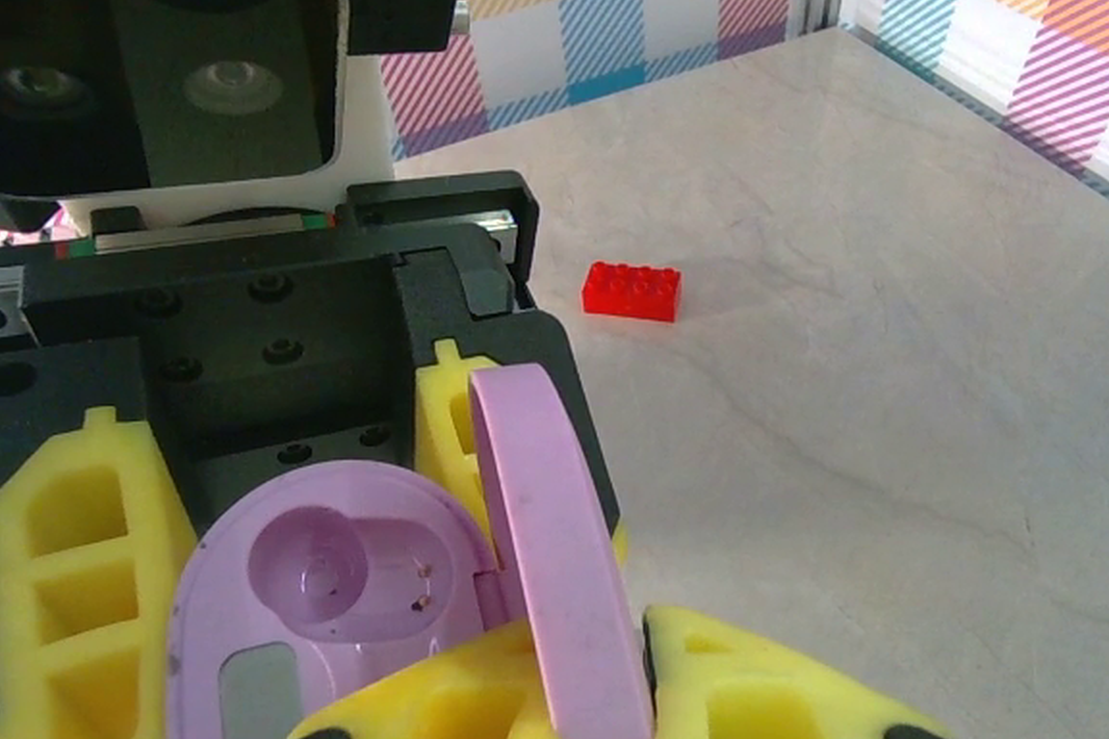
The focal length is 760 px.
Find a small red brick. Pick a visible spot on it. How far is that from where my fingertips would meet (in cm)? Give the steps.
Where the fingertips would meet: pixel (615, 647), depth ≈ 9.3 cm
Small red brick: pixel (632, 289), depth ≈ 51.1 cm
Ahead = object depth - fingertip depth = 51.1 - 9.3 = 41.8 cm
Right of the fingertips ≈ 1.8 cm
Down from the fingertips ≈ -8.4 cm
Straight-line distance = sqrt(ahead^2 + right^2 + down^2) = sqrt(41.8^2 + 1.8^2 + (-8.4)^2) = 42.7 cm
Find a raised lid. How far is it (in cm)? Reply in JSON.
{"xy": [557, 572], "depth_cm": 6.7}
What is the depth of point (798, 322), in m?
0.508
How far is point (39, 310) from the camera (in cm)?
10.7
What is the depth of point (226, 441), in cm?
14.1
